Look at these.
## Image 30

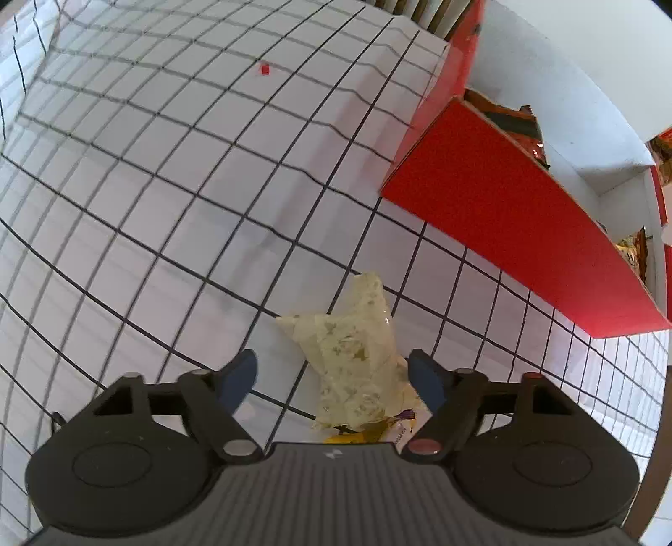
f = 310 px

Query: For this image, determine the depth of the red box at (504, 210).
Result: 0.161 meters or so.
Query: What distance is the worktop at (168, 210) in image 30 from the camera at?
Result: I'd estimate 0.184 meters.
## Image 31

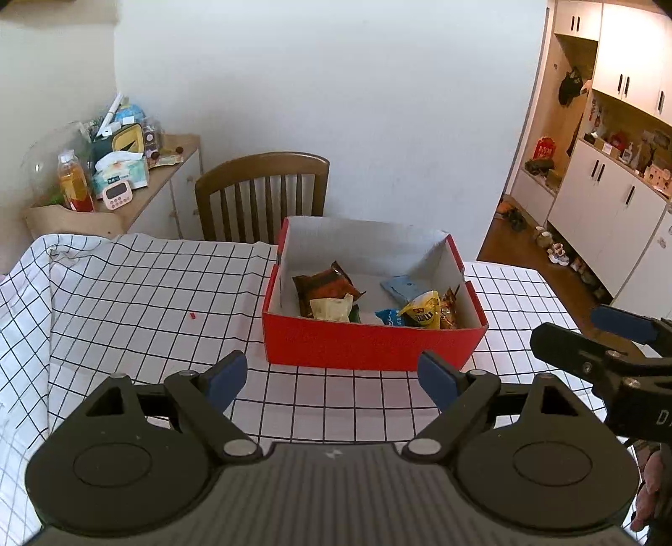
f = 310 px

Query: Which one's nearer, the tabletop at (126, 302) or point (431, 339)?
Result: point (431, 339)
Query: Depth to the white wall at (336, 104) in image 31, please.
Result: About 0.984 meters from the camera.
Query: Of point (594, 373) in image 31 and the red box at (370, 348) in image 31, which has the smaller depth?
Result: Point (594, 373) in image 31 is in front.
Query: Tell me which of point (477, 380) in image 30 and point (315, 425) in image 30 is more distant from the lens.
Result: Looks like point (315, 425) in image 30.
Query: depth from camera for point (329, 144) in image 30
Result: About 0.218 meters from the camera.
